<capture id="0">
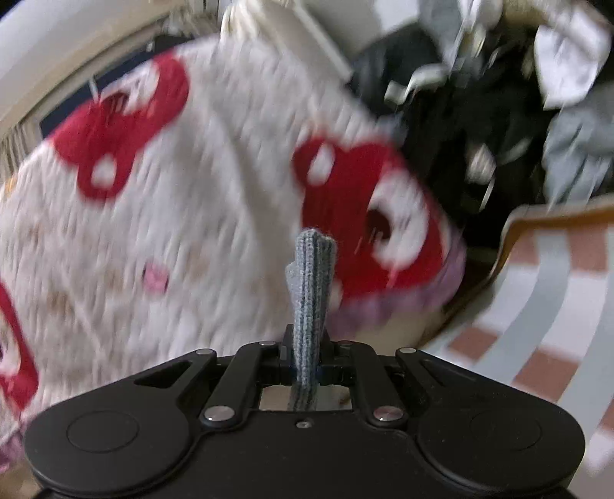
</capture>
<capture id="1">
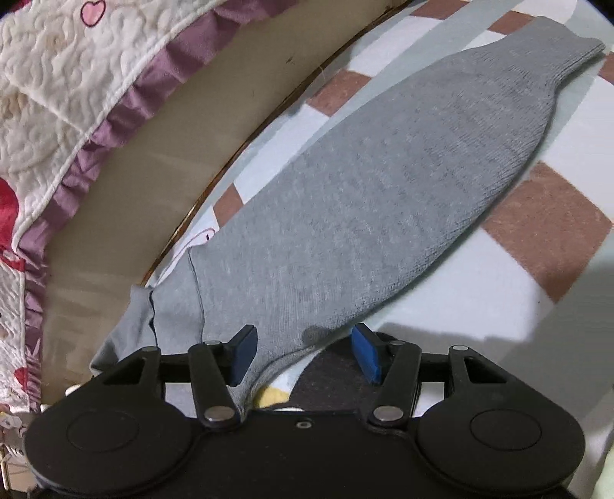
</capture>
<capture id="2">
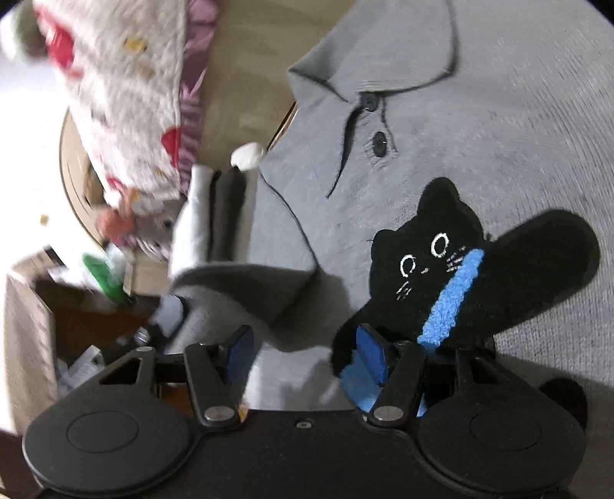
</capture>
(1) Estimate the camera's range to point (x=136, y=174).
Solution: 73 cm
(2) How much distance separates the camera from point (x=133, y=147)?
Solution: 59 cm
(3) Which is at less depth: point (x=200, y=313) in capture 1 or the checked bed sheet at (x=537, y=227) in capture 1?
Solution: The checked bed sheet at (x=537, y=227) in capture 1
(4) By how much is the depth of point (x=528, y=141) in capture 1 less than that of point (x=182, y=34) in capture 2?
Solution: 17 cm
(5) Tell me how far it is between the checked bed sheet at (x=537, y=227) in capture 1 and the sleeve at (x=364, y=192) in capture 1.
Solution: 12 cm
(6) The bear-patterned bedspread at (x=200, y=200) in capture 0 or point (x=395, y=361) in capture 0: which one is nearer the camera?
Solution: Point (x=395, y=361) in capture 0
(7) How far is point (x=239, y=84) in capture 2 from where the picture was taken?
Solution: 43 cm
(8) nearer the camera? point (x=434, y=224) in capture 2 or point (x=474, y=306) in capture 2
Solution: Point (x=474, y=306) in capture 2
